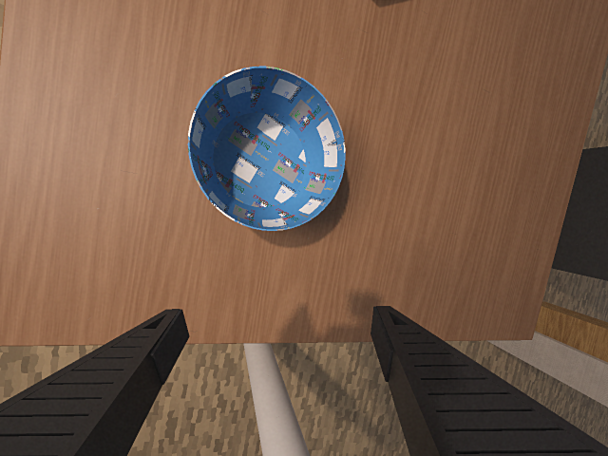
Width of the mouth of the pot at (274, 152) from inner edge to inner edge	5 inches
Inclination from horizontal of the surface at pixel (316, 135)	73 deg
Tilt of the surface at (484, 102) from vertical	90 deg
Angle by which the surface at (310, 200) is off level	75 deg
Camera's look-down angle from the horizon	70 deg
